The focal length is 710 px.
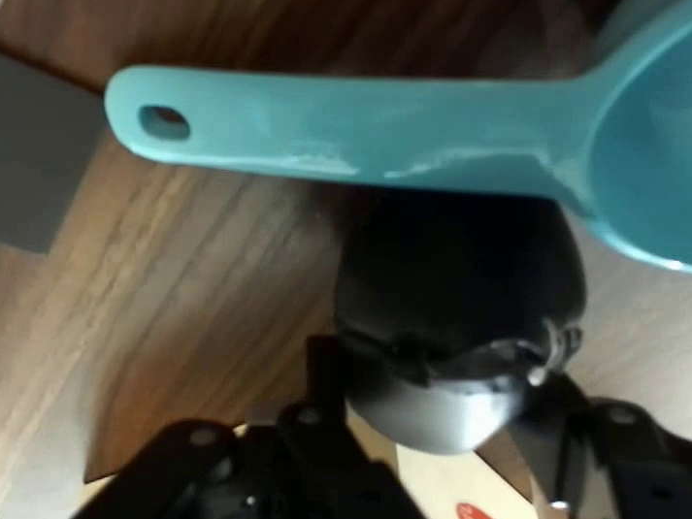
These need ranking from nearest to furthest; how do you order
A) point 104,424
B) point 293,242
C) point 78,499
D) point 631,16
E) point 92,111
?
point 631,16, point 92,111, point 293,242, point 104,424, point 78,499

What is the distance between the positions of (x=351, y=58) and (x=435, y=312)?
0.051 metres

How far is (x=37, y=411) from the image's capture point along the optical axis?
0.224 metres

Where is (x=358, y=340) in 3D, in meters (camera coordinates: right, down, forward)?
(0.002, 0.016, 0.142)

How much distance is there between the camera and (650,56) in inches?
4.20

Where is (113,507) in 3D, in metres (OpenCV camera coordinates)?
(-0.033, 0.035, 0.097)

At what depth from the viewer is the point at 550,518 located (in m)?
0.308

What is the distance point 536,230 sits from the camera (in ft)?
0.449

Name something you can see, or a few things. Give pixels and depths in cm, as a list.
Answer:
- glossy teal scoop (524, 136): 12.0 cm

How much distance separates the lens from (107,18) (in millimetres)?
127

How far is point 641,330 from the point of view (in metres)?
0.212

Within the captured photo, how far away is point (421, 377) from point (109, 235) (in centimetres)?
8.3

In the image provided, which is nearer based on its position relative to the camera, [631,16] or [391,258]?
[631,16]

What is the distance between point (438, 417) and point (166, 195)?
0.251 ft

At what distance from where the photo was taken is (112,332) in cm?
19.6

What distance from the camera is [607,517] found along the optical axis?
10.1 centimetres

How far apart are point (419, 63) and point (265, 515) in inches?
3.46

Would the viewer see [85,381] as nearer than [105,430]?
Yes
